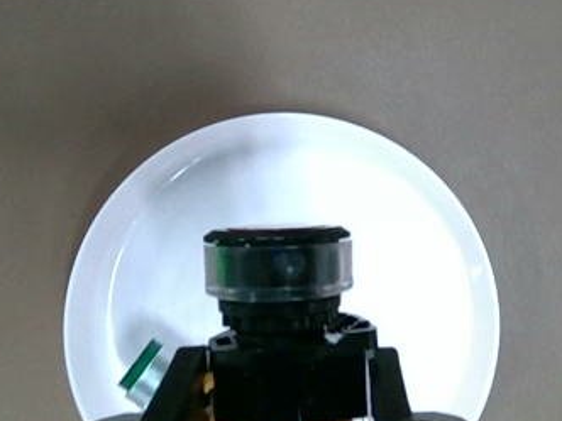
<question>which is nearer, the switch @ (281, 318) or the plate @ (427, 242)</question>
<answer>the switch</answer>
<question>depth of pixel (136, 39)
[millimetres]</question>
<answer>284 millimetres</answer>
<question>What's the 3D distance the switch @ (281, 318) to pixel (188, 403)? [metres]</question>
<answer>0.026 metres</answer>
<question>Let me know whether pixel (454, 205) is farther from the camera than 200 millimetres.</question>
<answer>yes</answer>
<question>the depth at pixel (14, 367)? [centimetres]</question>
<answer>30.3 centimetres</answer>
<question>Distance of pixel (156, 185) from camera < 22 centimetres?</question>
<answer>no</answer>
